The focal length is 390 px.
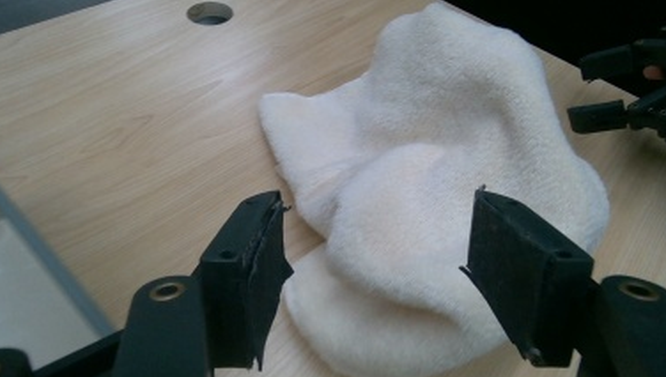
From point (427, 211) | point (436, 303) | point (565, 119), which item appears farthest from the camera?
point (565, 119)

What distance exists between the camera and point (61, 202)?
0.891ft

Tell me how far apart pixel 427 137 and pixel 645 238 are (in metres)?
0.21

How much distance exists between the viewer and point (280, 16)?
44.0 cm

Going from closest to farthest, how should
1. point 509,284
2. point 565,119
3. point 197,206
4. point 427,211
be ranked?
point 509,284 < point 427,211 < point 197,206 < point 565,119

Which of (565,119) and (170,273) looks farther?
(565,119)

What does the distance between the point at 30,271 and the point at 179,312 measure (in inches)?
9.53

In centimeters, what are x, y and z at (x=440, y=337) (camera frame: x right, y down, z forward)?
(5.5, 7.6, 19.2)

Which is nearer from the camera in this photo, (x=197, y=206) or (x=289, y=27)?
(x=197, y=206)

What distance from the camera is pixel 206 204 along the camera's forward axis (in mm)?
281

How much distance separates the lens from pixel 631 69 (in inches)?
13.56

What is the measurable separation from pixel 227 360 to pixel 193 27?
415 mm

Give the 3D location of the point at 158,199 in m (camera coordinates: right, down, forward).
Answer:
(-0.127, 0.008, 0.280)

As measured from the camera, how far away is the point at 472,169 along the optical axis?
0.22 metres

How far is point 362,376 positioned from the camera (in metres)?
0.21

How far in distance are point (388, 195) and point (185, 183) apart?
161 mm

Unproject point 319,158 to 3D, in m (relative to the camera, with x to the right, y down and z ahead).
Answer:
(-0.010, -0.023, 0.292)

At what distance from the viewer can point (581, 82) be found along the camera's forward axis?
0.41m

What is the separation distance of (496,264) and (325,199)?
17.8 cm

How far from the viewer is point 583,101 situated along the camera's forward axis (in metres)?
0.39

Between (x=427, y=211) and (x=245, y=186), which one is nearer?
(x=427, y=211)

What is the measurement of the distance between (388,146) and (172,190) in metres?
0.16

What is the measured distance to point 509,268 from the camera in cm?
8.2
